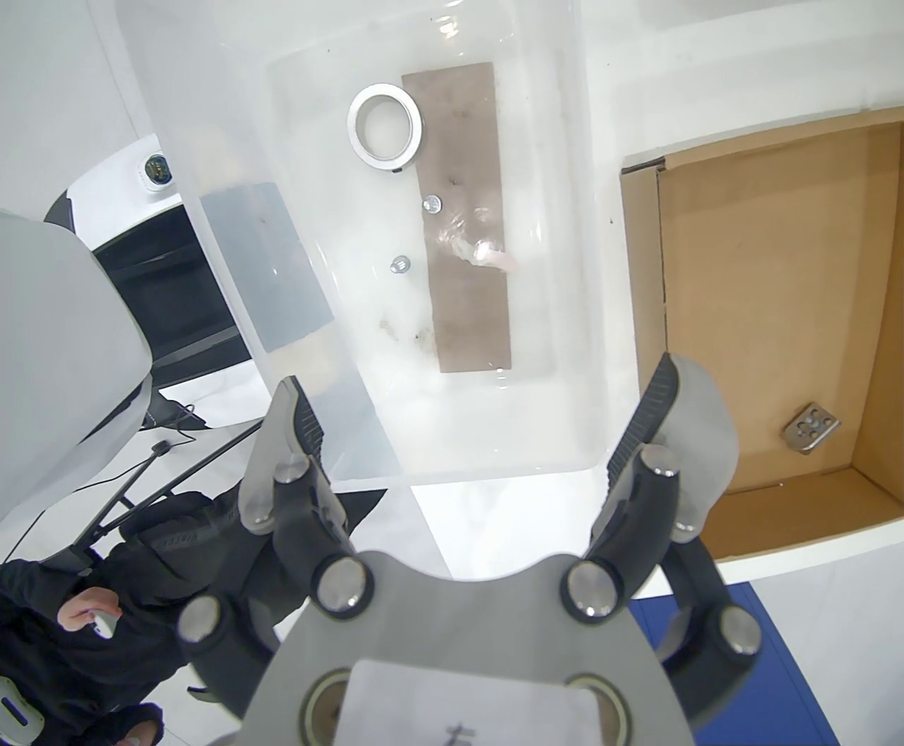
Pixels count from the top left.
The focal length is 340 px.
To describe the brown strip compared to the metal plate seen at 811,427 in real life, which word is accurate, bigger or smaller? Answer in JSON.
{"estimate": "bigger"}

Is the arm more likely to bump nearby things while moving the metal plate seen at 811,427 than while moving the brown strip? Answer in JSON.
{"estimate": "no"}

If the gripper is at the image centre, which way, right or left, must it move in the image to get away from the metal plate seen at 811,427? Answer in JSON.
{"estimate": "left"}

